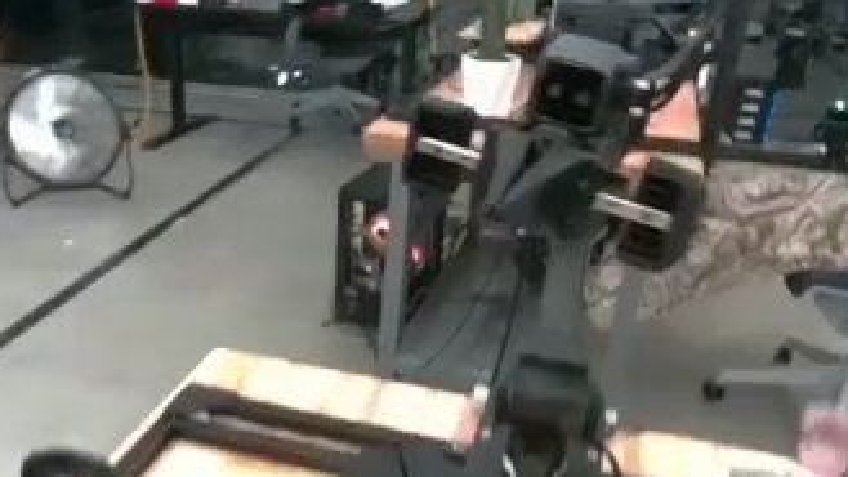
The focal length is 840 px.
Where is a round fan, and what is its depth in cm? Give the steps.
Location: (65, 132)
Edge pixels: (1, 138), (127, 131)
Apparent size = √((127 − 1)² + (138 − 131)²) = 126 px
Real size ≈ 59.5 cm
Distance from the camera = focal length × real size ÷ apparent size = 840 × 59.5 ÷ 126 = 396.7 cm
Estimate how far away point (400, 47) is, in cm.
469.3
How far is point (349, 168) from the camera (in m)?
4.65
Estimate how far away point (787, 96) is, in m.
2.32
